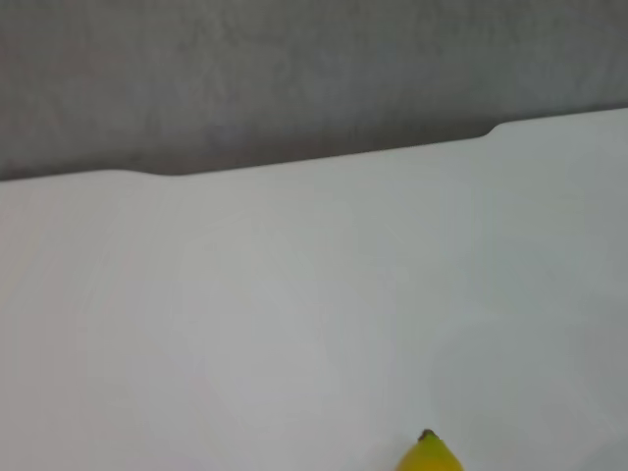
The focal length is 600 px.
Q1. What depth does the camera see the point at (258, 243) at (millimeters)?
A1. about 389 mm

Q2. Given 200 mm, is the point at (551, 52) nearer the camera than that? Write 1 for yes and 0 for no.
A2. 0

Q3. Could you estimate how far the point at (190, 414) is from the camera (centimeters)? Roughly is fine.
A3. about 31 cm

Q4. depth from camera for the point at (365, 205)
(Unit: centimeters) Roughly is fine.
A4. about 42 cm

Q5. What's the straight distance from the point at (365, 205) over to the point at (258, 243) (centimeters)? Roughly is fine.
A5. about 9 cm

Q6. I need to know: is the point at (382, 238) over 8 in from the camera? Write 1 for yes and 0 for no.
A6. 1

